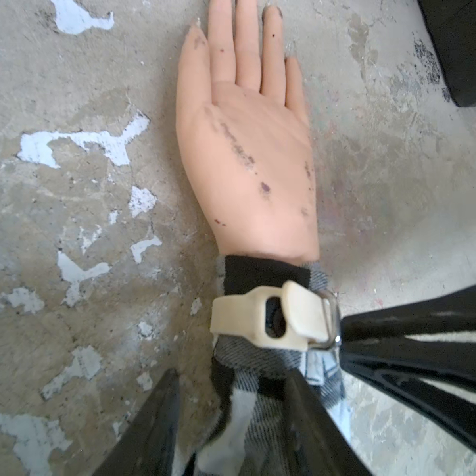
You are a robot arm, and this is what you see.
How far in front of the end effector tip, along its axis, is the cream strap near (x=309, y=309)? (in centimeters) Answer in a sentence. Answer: The cream strap near (x=309, y=309) lies ahead of the gripper tips, along the gripper axis, by 1.6 centimeters.
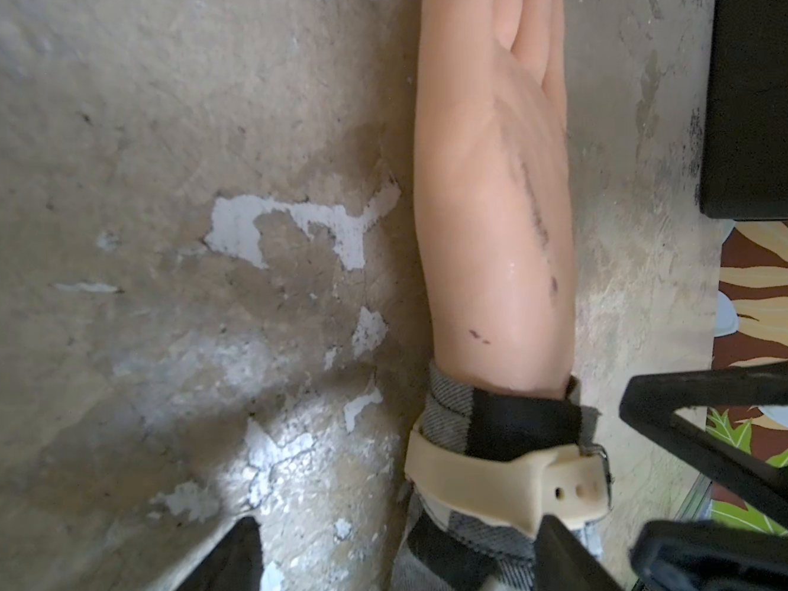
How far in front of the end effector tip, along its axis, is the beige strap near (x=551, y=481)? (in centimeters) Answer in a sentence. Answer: The beige strap near (x=551, y=481) lies ahead of the gripper tips, along the gripper axis, by 1.2 centimeters.
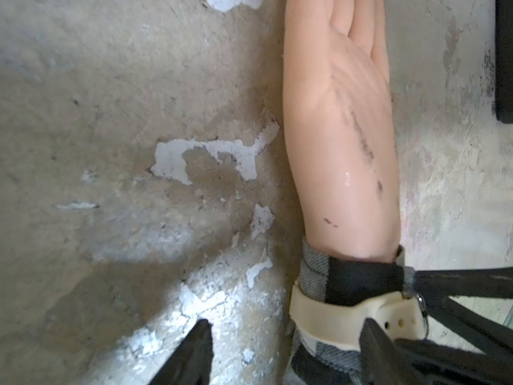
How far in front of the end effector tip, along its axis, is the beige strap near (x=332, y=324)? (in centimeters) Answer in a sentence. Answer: The beige strap near (x=332, y=324) lies ahead of the gripper tips, along the gripper axis, by 1.1 centimeters.
